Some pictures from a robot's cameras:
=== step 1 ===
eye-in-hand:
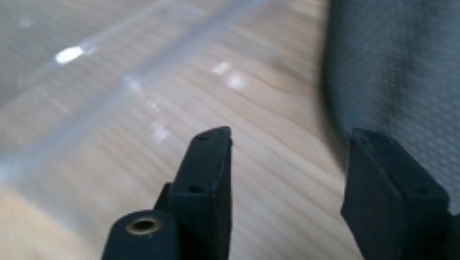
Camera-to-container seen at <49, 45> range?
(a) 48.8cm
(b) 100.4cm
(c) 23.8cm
(c) 23.8cm
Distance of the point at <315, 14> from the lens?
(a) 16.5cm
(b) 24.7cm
(b) 24.7cm
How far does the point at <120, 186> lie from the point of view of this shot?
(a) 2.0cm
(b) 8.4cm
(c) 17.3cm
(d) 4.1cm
(c) 17.3cm
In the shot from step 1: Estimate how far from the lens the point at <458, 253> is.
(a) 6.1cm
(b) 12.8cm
(a) 6.1cm
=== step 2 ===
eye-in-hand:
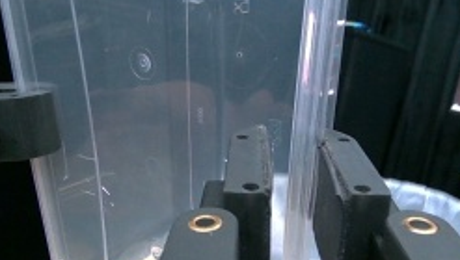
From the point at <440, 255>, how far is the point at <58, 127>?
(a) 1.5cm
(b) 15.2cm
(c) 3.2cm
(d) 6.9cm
(b) 15.2cm
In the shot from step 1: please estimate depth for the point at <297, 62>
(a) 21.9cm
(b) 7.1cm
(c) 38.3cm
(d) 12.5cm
(a) 21.9cm
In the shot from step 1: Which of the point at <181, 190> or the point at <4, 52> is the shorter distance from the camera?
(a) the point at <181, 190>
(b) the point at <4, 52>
(a) the point at <181, 190>
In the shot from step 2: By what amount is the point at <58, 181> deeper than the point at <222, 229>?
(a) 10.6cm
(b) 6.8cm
(a) 10.6cm
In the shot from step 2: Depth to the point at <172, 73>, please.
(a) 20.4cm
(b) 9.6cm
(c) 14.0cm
(a) 20.4cm
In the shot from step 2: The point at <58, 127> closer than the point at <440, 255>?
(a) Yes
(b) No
(b) No
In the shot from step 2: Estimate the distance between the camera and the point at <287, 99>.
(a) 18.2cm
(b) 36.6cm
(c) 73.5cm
(a) 18.2cm
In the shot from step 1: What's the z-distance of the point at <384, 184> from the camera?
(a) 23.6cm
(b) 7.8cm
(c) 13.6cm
(b) 7.8cm
